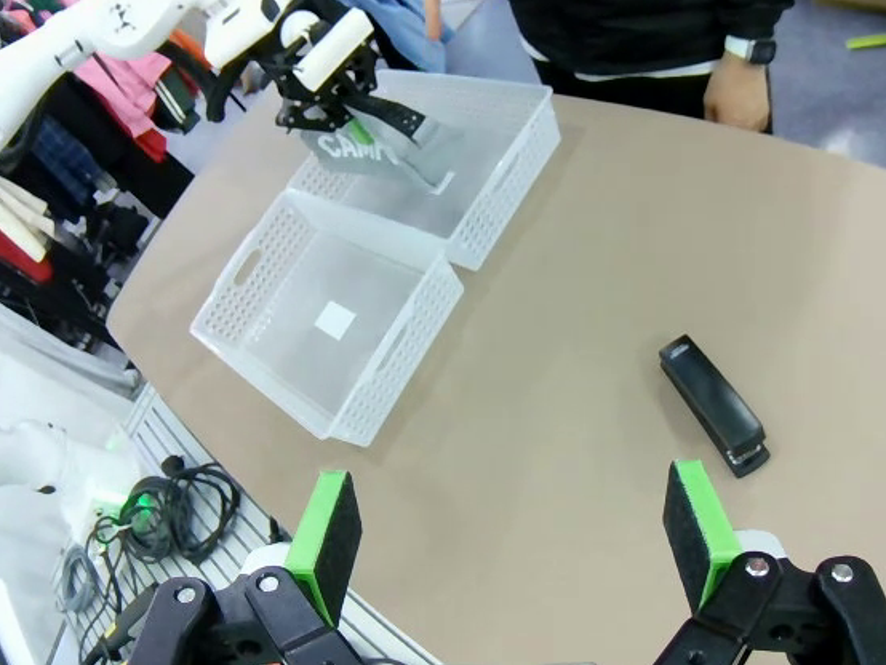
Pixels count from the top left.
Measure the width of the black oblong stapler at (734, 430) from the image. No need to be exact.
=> About 4 cm
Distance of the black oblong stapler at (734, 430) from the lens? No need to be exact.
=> About 38 cm
